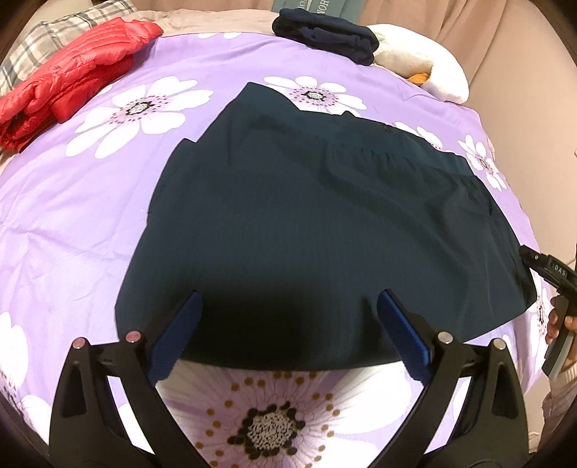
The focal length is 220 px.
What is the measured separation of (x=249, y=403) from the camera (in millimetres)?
114

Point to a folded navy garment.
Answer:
(324, 34)

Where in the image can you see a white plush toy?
(426, 58)

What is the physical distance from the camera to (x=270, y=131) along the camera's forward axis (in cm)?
23.2

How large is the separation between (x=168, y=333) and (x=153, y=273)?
0.212 ft

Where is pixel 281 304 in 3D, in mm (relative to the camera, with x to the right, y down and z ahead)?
(-4, 46, 130)

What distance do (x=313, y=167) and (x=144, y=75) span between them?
481 millimetres

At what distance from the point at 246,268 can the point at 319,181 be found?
0.107 metres

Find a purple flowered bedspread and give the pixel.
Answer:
(72, 223)

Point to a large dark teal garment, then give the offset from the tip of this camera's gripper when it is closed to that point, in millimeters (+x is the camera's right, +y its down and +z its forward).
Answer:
(317,223), offset (23, -39, 38)

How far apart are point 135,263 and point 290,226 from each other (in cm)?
11.5

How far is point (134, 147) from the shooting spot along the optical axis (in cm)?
22.1

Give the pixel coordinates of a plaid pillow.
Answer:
(54, 39)

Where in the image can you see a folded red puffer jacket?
(75,75)

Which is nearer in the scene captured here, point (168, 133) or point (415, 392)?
point (415, 392)

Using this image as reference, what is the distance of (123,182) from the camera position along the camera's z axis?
0.618 ft

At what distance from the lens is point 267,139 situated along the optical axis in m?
0.223

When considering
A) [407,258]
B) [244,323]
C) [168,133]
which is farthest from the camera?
[168,133]

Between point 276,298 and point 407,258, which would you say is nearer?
point 276,298

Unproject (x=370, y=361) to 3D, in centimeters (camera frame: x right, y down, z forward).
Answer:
(5.4, 8.8, 12.0)

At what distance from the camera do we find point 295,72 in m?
0.451

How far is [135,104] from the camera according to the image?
0.276 meters

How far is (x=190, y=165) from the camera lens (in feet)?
0.592
